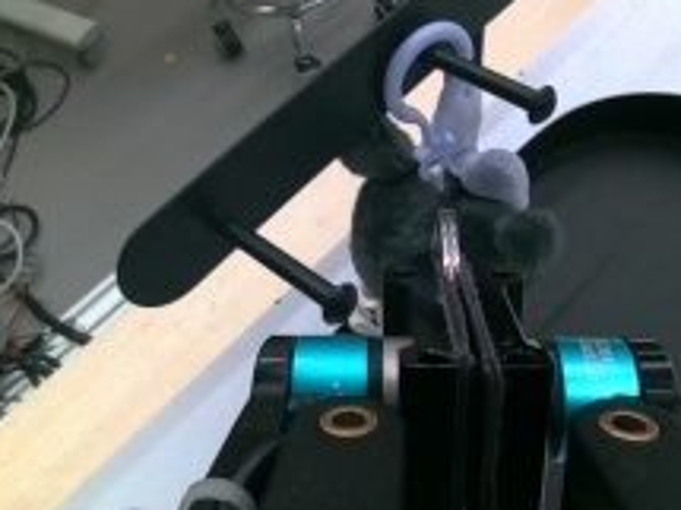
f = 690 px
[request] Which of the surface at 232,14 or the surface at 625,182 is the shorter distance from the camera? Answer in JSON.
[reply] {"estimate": "surface at 625,182"}
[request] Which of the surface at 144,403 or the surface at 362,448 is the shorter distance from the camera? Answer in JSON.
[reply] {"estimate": "surface at 362,448"}
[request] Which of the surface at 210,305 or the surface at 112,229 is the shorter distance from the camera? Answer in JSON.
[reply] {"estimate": "surface at 210,305"}
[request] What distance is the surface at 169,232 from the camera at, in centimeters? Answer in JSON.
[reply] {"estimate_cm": 15.1}
